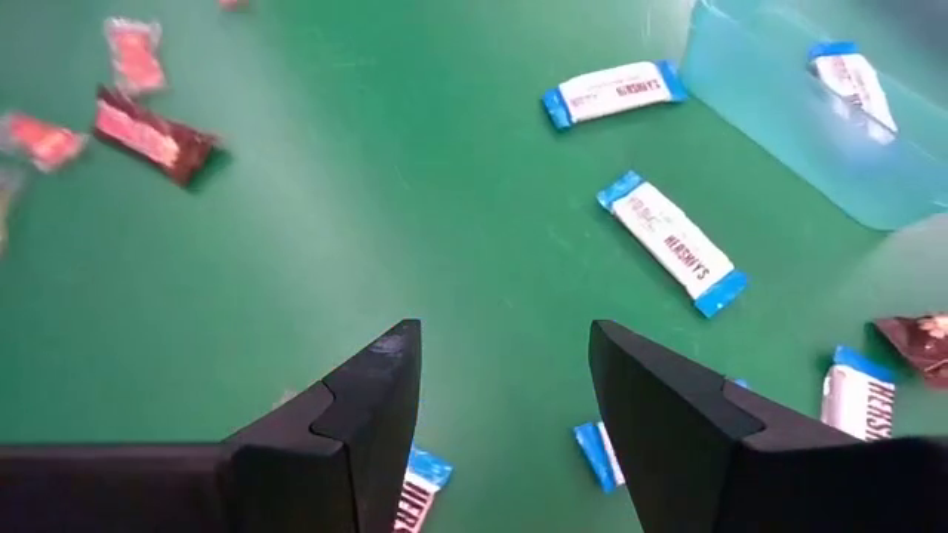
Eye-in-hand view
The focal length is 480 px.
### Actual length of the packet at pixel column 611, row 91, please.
About 9.4 cm.

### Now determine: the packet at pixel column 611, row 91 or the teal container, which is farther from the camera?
The packet.

